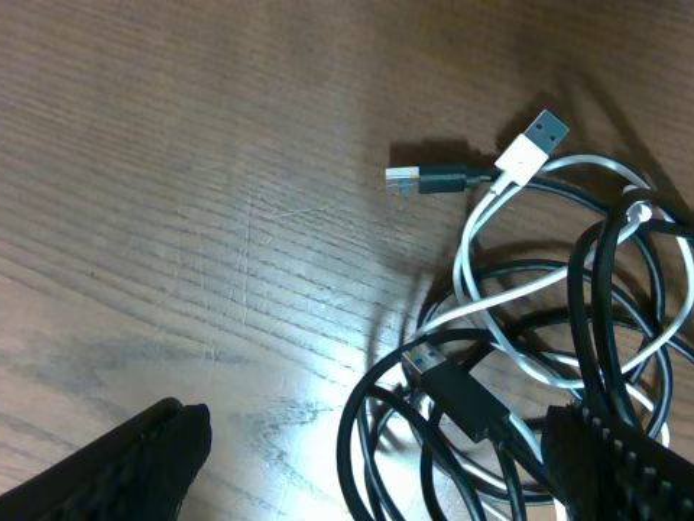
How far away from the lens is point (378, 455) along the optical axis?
218 mm

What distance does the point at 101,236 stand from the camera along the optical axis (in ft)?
0.68

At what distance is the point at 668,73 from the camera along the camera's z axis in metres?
0.16

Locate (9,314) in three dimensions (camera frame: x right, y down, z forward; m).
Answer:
(-0.153, 0.025, 0.222)

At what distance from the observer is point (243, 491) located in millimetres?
233

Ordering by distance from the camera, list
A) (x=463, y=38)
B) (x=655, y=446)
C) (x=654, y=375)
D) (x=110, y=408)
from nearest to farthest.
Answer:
(x=655, y=446) → (x=463, y=38) → (x=654, y=375) → (x=110, y=408)

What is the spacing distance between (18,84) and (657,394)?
292 mm

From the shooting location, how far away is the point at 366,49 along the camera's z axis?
0.566 feet

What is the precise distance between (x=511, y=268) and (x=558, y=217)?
0.03 meters

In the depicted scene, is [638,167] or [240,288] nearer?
[638,167]

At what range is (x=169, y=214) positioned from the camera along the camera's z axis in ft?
0.65

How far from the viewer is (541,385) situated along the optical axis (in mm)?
199

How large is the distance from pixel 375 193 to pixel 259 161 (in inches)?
1.87

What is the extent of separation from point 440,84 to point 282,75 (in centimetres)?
5.9

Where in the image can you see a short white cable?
[519,161]

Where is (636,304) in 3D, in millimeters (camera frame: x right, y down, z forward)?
(119, 18, 184)

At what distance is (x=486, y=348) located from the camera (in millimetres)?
193

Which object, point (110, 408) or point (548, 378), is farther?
point (110, 408)
